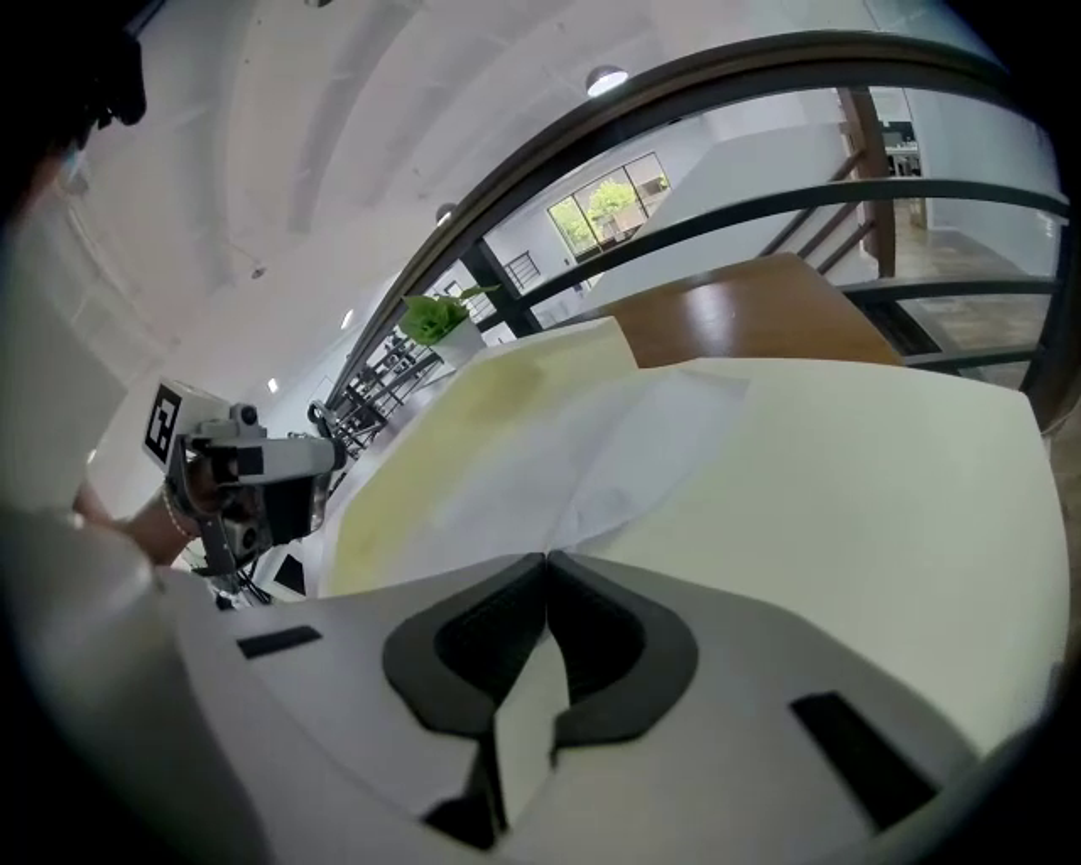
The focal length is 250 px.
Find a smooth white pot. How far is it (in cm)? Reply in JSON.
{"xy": [463, 340], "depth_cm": 46.4}
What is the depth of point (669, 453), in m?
0.147
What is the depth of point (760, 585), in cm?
7.6
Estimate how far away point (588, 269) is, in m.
0.430
